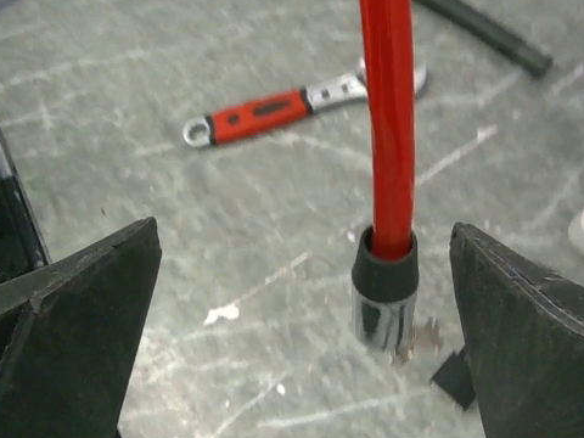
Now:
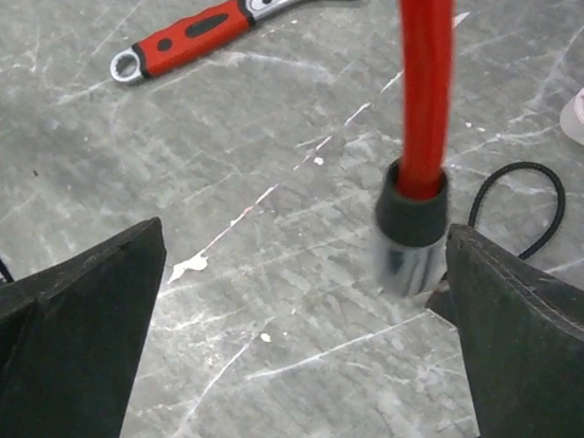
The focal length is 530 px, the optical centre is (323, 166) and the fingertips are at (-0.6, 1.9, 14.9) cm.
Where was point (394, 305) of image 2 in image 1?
[402, 377]
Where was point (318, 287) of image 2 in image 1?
[334, 350]
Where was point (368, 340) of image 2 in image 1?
[374, 406]
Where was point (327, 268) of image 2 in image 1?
[346, 333]
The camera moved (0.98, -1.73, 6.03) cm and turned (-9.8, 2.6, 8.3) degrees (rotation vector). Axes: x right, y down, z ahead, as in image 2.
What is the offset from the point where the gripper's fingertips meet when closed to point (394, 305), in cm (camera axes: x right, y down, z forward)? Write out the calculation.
In image 1: (402, 377)
Lens distortion: small
With the camera's turn undone = (402, 377) rotated by (9.8, -2.6, -8.3) degrees = (396, 266)
Shift in y = 266 - 305 = -39 px
Pixels from centre = 266 - 166 = 100 px
Depth = (focal length × move down - pixels from centre × move ahead) / shift = (530 × (-1.73) - 100 × 6.03) / (-39) = (-916.9 - 603) / (-39) = -1519.9 / (-39) = 39.0 cm
Right of the camera = (x - centre x) × depth / focal length = (394 - 323) × 39.0 / 530 = 5.2 cm
Down from the camera = (y - centre y) × depth / focal length = (305 - 166) × 39.0 / 530 = 10.2 cm
Offset = (right, down, depth) - fingertips = (5.2, 10.2, 39.0) - (-0.6, 1.9, 14.9) = (5.8, 8.3, 24.1) cm
Between the fingers? no
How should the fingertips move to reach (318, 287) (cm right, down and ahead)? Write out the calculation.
In image 1: (334, 350)
Lens distortion: small
With the camera's turn undone = (334, 350) rotated by (9.8, -2.6, -8.3) degrees = (329, 252)
Shift in y = 252 - 287 = -35 px
Pixels from centre = 252 - 166 = 86 px
Depth = (focal length × move down - pixels from centre × move ahead) / shift = (530 × (-1.73) - 86 × 6.03) / (-35) = (-916.9 - 518.58) / (-35) = -1435.48 / (-35) = 41.0 cm
Right of the camera = (x - centre x) × depth / focal length = (318 - 323) × 41.0 / 530 = -0.4 cm
Down from the camera = (y - centre y) × depth / focal length = (287 - 166) × 41.0 / 530 = 9.4 cm
Offset = (right, down, depth) - fingertips = (-0.4, 9.4, 41.0) - (-0.6, 1.9, 14.9) = (0.2, 7.5, 26.1) cm
Between the fingers? no
